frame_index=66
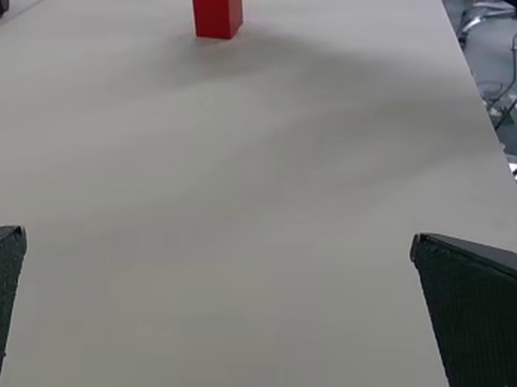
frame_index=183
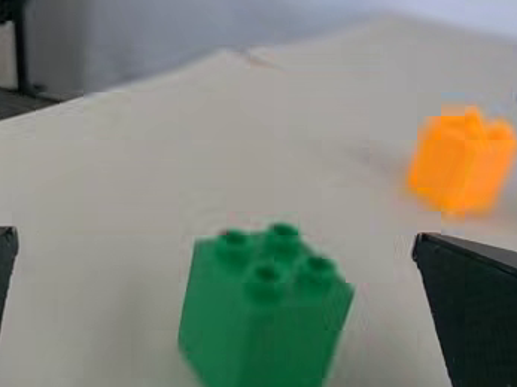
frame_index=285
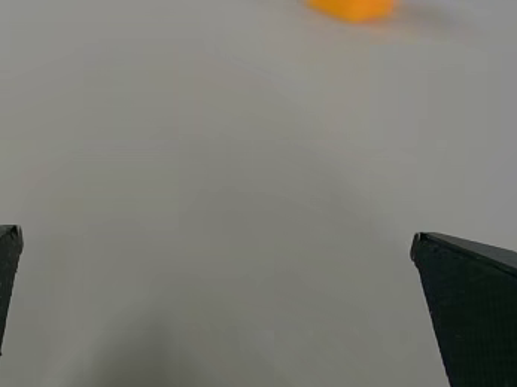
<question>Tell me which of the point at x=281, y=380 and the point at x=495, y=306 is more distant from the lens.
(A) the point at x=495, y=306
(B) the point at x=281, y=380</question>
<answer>(B) the point at x=281, y=380</answer>
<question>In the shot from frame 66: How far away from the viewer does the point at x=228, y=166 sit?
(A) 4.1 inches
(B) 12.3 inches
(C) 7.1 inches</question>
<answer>(B) 12.3 inches</answer>
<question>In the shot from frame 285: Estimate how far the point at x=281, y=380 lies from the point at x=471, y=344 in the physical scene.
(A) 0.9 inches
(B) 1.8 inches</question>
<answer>(B) 1.8 inches</answer>
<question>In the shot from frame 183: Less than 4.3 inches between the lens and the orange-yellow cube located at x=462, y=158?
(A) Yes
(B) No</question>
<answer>(B) No</answer>
